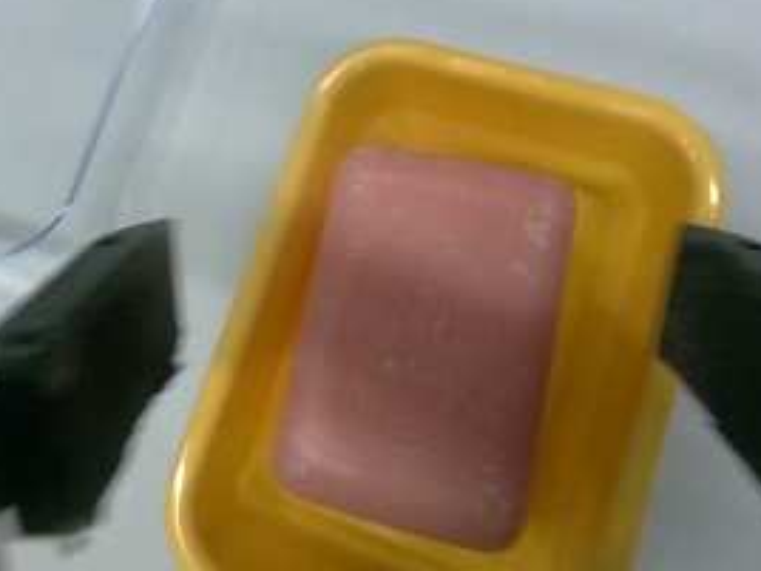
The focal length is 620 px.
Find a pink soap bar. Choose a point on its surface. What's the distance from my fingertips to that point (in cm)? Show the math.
Where the fingertips would meet: pixel (405, 277), depth: about 11.2 cm
Pink soap bar: pixel (404, 441), depth: about 11.9 cm
Forward = object depth - fingertip depth = 11.9 - 11.2 = 0.7 cm
Right of the fingertips: about 0.1 cm
Down from the fingertips: about 3.2 cm
Total distance = sqrt(forward^2 + right^2 + down^2) = sqrt(0.7^2 + 0.1^2 + 3.2^2) = 3.3 cm
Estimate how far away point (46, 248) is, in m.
0.18
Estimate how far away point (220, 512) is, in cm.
13.6
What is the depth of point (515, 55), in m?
0.17
